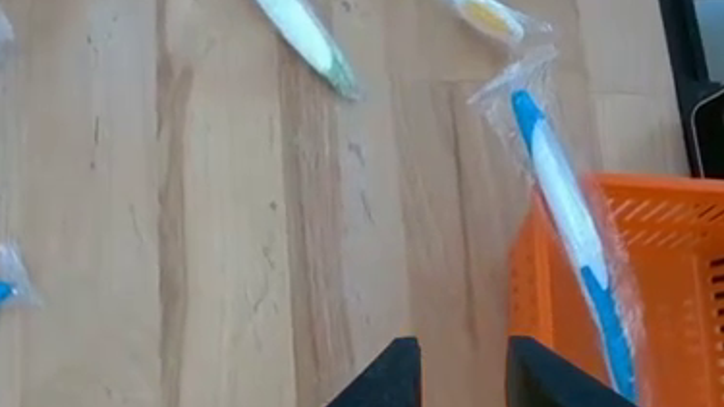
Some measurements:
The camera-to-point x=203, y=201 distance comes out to 24 centimetres.
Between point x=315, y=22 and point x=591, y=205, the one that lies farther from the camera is point x=315, y=22.
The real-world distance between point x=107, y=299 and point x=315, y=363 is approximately 8 centimetres.
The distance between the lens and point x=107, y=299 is 23 centimetres.
